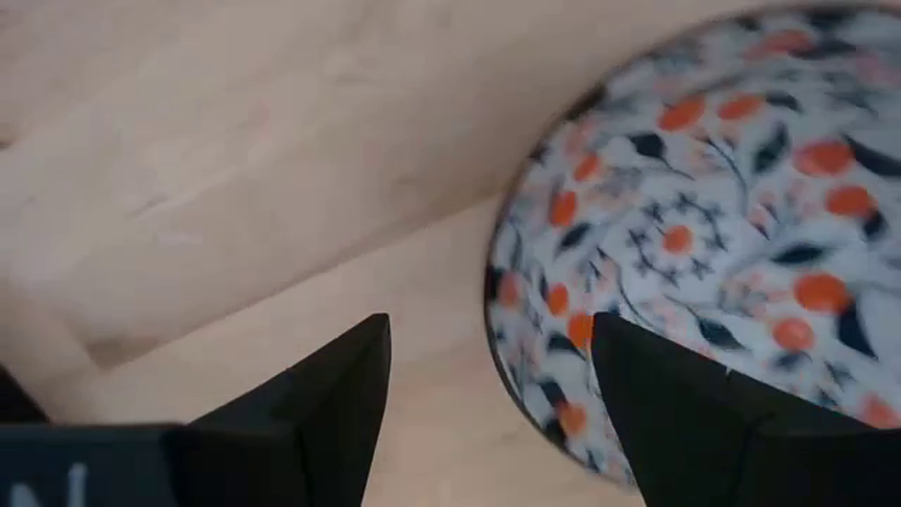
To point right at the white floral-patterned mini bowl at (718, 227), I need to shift 7cm right and 2cm up.
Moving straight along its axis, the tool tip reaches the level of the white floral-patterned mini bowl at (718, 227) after 4cm.
